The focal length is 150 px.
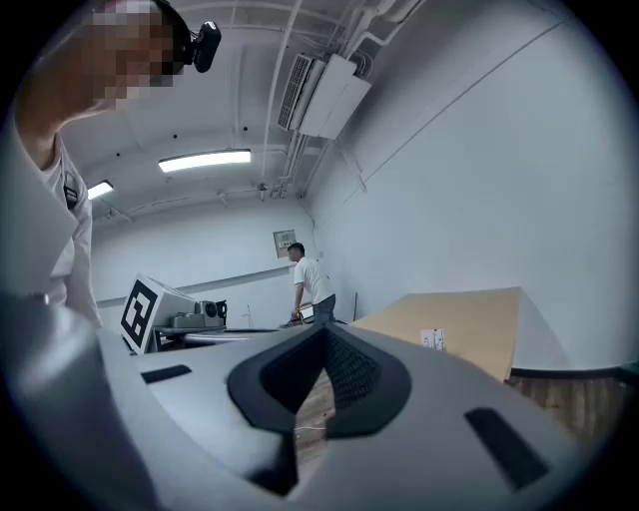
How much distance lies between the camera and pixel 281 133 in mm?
1905

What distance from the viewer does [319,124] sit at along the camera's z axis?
142.2 cm

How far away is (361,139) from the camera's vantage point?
5.031 ft

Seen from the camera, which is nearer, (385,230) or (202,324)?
(202,324)

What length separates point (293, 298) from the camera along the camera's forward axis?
9.641ft

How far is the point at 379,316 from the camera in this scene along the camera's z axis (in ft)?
3.428

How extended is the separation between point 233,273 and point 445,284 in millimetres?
3081

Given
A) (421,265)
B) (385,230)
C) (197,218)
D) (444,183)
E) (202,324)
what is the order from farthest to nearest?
(197,218), (385,230), (421,265), (444,183), (202,324)

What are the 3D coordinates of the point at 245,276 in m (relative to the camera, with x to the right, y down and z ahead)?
(-1.482, 0.463, 2.672)

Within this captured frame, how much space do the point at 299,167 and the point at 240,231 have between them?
65.01 inches

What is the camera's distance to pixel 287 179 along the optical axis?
2.632 m

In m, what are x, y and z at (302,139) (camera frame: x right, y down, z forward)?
(-0.299, -1.626, 1.853)

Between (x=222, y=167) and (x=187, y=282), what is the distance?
2.149 m

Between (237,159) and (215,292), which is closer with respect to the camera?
(237,159)

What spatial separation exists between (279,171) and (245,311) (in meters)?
2.758

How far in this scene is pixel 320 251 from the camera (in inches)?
124.19

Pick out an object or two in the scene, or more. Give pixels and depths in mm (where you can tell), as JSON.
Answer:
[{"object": "pale wooden table", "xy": [469, 314]}, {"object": "white wall", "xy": [479, 181]}, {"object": "small card holder", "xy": [431, 340], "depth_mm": 469}, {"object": "air conditioner", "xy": [334, 95]}, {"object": "person", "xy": [311, 284]}, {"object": "framed sign", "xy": [285, 243], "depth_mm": 2994}]

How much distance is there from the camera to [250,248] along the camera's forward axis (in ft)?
8.951
